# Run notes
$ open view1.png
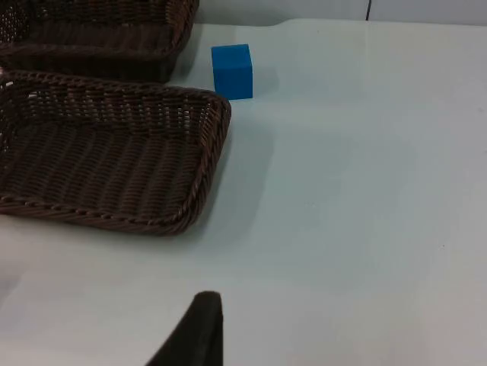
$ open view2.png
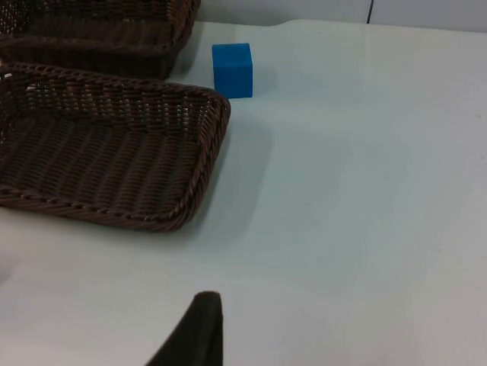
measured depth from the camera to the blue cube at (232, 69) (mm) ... 571
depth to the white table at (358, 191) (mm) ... 502
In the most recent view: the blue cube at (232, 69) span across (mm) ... 49
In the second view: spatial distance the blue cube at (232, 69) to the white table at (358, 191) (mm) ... 215
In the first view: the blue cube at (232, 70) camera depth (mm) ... 571
